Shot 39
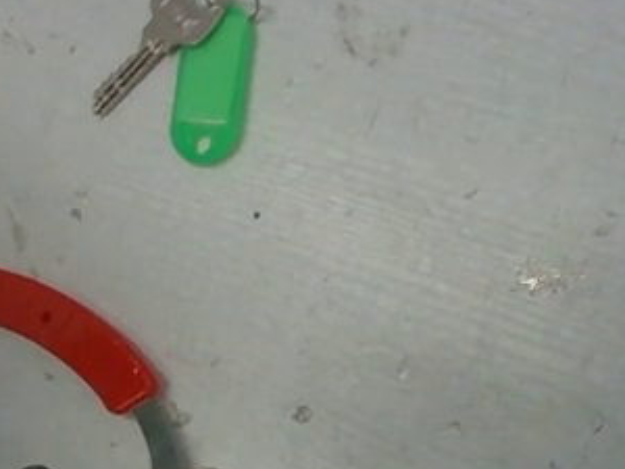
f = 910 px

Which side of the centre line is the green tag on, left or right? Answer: left
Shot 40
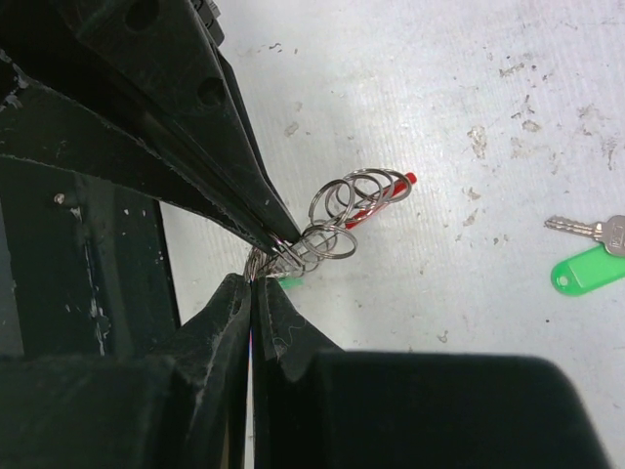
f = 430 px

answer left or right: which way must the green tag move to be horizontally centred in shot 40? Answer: left
